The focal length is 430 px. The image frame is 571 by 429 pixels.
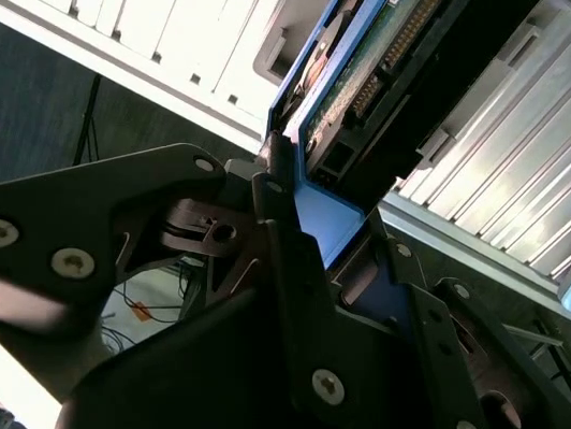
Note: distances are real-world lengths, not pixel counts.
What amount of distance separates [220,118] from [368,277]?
0.338 meters

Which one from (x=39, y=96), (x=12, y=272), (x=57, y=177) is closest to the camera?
(x=12, y=272)

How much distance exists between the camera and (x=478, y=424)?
0.074m

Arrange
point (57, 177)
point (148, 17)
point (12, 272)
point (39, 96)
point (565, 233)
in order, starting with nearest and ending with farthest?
point (12, 272), point (57, 177), point (148, 17), point (565, 233), point (39, 96)

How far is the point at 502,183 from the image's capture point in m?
0.457

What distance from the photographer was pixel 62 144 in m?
1.335

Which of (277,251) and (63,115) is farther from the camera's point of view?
(63,115)

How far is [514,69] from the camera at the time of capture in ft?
1.266

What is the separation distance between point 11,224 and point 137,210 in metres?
0.025

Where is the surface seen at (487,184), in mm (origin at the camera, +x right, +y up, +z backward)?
(219, 33, -458)

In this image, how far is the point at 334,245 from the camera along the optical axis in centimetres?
13.8

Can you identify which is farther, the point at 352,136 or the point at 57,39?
the point at 57,39

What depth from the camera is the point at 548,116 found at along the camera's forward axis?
0.416m

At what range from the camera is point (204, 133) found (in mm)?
1297

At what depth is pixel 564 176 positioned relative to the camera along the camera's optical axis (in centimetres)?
45.1

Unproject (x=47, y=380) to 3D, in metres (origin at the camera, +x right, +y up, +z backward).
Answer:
(-0.035, -0.025, -0.063)

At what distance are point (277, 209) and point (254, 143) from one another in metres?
0.341

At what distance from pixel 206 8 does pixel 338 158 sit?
12.09 inches

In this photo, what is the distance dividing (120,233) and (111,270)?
2.0 centimetres

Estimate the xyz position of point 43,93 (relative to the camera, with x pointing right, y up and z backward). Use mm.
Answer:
(-719, 360, -1249)

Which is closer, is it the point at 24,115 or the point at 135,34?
the point at 135,34

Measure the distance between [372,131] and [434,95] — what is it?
0.76 inches

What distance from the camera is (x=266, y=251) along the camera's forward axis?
9.1 cm
